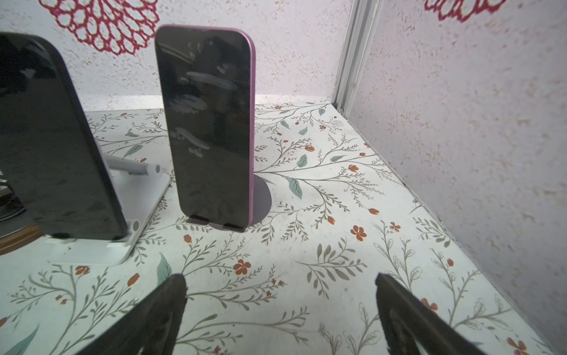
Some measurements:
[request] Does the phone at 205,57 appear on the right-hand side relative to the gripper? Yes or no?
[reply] no
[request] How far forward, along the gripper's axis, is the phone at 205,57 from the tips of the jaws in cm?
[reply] Around 8.8 cm to go.
